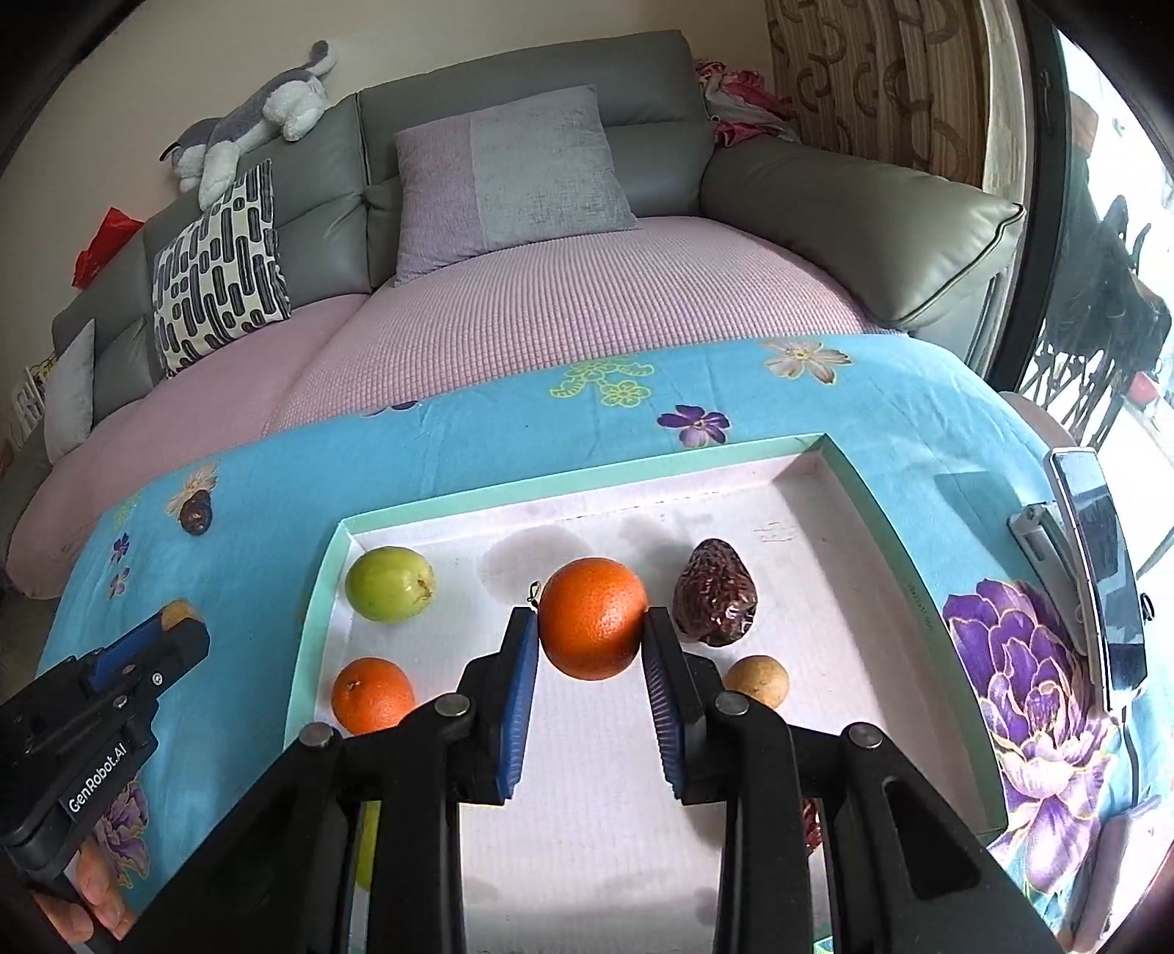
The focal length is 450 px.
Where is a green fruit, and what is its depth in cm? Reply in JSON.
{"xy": [389, 585], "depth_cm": 20.1}
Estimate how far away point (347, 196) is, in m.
0.736
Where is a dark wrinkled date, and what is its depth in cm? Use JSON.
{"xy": [716, 591], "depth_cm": 17.4}
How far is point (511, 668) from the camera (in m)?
0.090
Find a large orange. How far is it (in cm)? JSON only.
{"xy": [593, 617], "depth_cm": 11.5}
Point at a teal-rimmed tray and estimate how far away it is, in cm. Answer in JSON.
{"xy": [558, 489], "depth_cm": 24.4}
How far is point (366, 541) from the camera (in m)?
0.252
